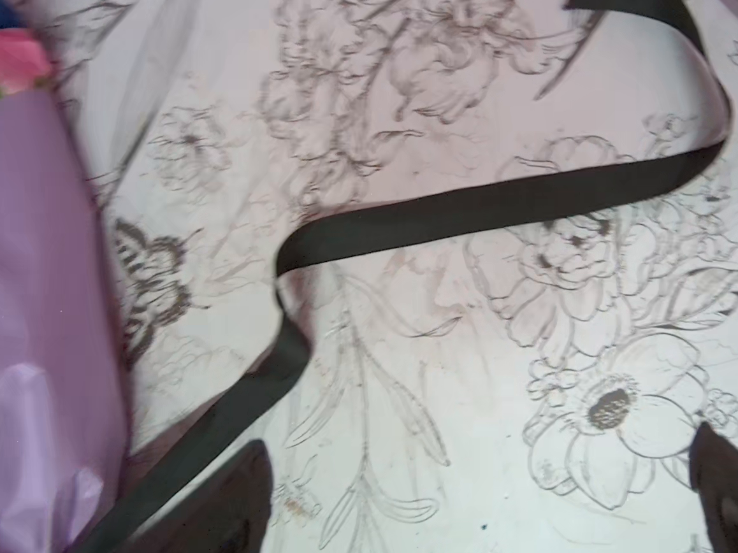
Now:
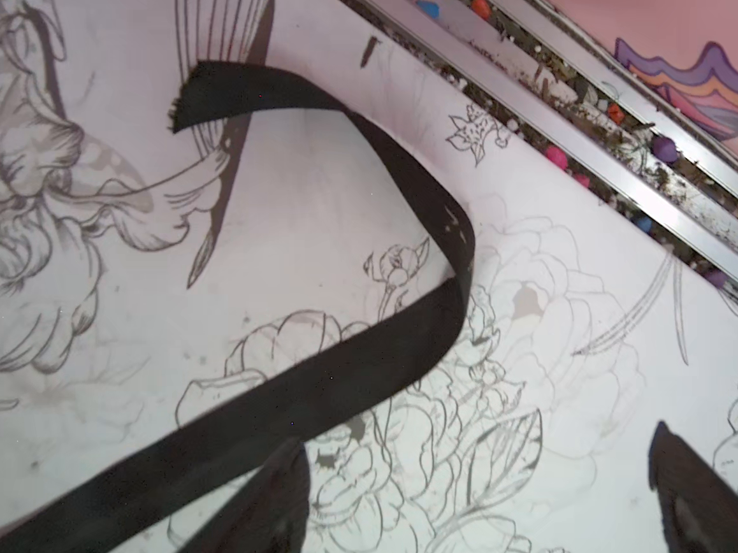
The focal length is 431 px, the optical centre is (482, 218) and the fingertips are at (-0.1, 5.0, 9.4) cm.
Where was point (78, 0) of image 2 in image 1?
out of view
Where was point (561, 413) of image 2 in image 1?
out of view
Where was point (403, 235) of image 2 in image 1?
[679, 110]
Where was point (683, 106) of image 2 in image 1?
out of view
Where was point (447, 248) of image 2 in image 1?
[712, 119]
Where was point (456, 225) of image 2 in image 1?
[722, 107]
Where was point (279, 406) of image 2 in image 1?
[552, 189]
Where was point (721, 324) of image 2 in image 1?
out of view
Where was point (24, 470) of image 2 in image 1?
[409, 174]
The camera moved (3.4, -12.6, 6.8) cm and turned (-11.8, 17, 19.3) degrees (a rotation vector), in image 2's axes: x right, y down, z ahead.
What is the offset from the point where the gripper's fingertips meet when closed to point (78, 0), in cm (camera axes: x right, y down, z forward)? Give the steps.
Match in image 1: out of view, so can't triangulate
Depth ≈ 13.8 cm
Right of the camera ≈ -13.0 cm
Down from the camera ≈ -6.6 cm
Offset = (right, down, depth) − fingertips = (-13.0, -6.6, 13.8) − (-0.1, 5.0, 9.4) = (-12.9, -11.6, 4.4) cm
Between the fingers? no
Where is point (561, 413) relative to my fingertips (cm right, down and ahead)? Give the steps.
Match in image 1: out of view, so can't triangulate
Depth ≈ 17.1 cm
Right of the camera ≈ 3.2 cm
Down from the camera ≈ 7.3 cm
Offset = (right, down, depth) − fingertips = (3.2, 7.3, 17.1) − (-0.1, 5.0, 9.4) = (3.3, 2.3, 7.7) cm
Between the fingers? no
